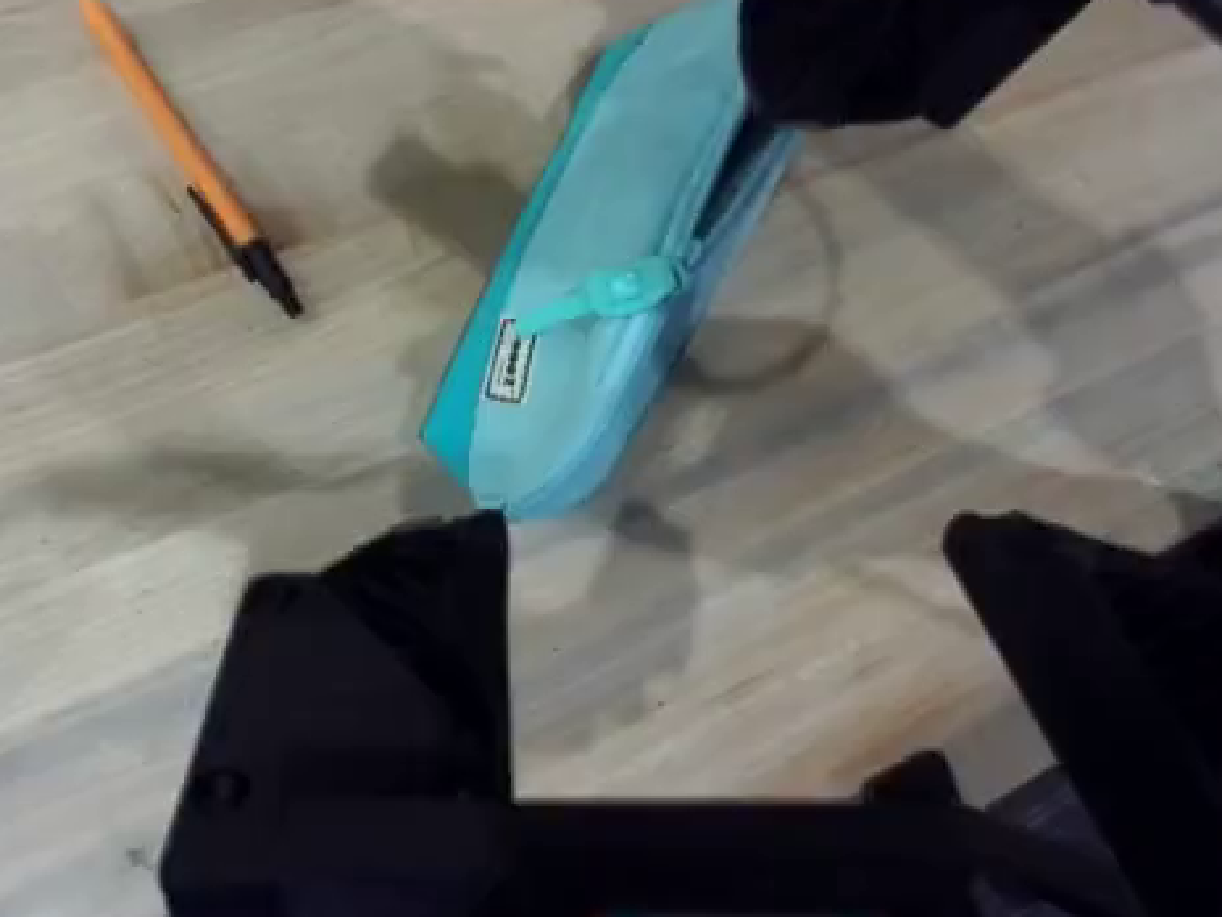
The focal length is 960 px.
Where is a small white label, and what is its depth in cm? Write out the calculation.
Pixel: (512, 351)
Edge pixels: (502, 402), (518, 338)
Size in pixels = √((518 − 502)² + (402 − 338)²) = 66 px
Real size ≈ 2.5 cm
Distance = focal length × real size / size in pixels = 960 × 2.5 / 66 = 36.4 cm
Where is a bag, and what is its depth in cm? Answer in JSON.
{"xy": [664, 169], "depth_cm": 34.5}
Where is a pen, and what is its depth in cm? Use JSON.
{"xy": [219, 206], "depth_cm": 37.9}
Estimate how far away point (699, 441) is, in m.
0.438
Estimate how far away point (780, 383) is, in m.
0.451
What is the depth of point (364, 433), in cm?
39.6
